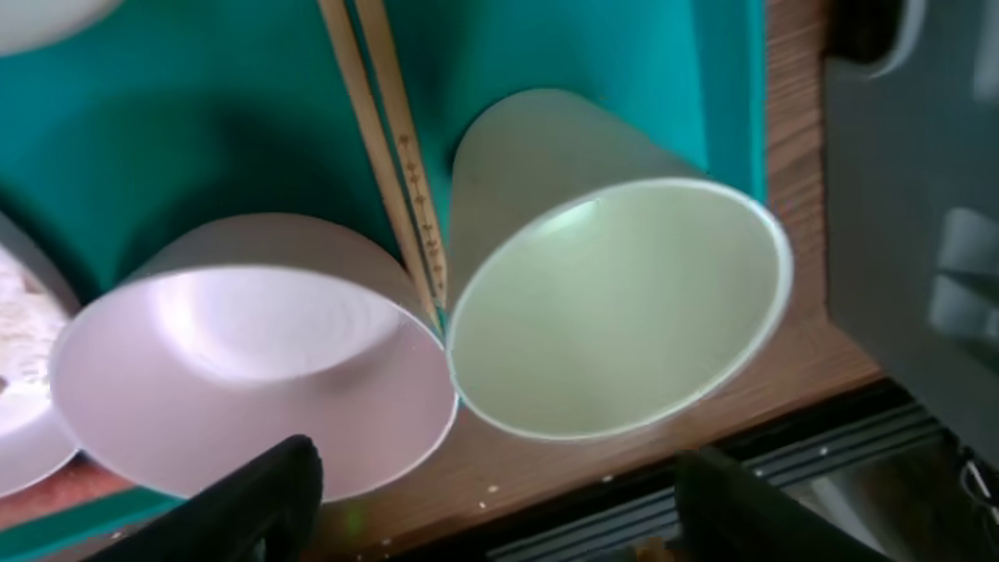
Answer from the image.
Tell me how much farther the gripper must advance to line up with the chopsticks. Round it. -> 10 centimetres
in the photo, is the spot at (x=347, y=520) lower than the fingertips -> Yes
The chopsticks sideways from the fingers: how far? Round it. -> Left by 3 centimetres
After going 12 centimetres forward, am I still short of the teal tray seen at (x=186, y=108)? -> No
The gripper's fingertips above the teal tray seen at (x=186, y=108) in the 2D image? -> No
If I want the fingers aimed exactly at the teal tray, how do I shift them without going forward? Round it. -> Left by 9 centimetres; up by 5 centimetres
